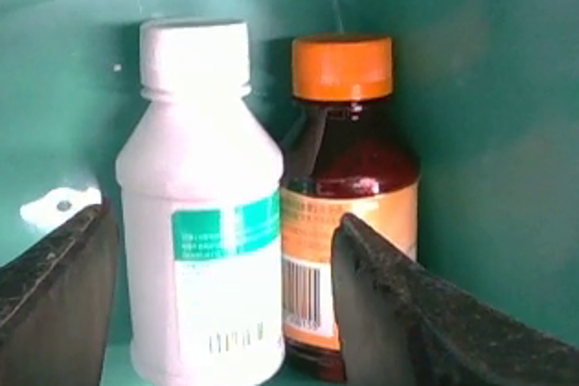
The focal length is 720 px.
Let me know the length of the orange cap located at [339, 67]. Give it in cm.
2.9 cm.
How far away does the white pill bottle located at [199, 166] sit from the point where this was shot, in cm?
18.3 cm.
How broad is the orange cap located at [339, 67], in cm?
2.0 cm.
